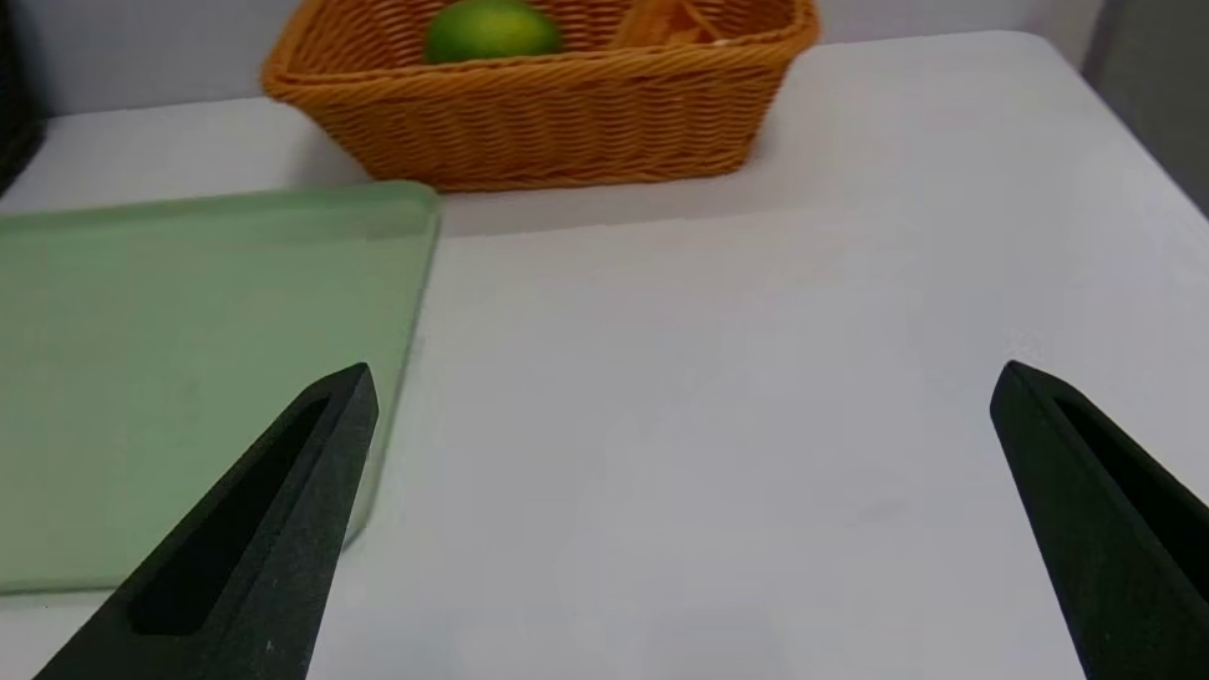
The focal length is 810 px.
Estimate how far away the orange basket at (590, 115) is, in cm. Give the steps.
Real size ~ 26.6 cm
Edges: (262, 80), (782, 80)
Apparent size = 782 - 262 = 520 px
Depth = focal length * real size / apparent size = 810 * 26.6 / 520 = 41.4 cm
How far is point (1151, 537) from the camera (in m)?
0.08
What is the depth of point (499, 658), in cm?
27.8
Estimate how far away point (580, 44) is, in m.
0.55
